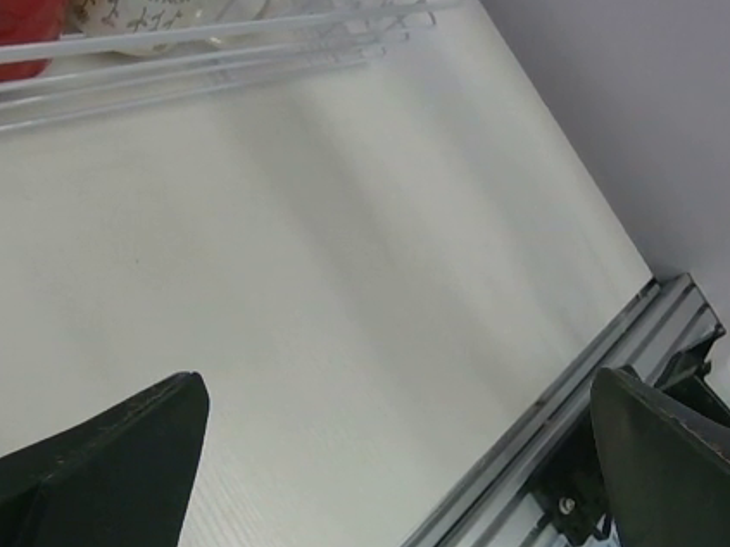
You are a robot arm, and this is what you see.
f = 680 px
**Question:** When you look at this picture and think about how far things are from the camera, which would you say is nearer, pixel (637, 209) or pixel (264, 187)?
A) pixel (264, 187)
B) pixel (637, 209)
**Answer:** A) pixel (264, 187)

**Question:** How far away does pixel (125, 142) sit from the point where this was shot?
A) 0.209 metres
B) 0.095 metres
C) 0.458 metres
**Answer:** C) 0.458 metres

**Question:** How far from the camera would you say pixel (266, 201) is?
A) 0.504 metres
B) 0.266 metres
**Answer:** A) 0.504 metres

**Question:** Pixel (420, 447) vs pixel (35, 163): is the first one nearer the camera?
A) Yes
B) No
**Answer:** B) No

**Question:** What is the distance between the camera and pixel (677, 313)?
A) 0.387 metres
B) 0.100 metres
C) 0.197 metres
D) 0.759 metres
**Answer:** D) 0.759 metres

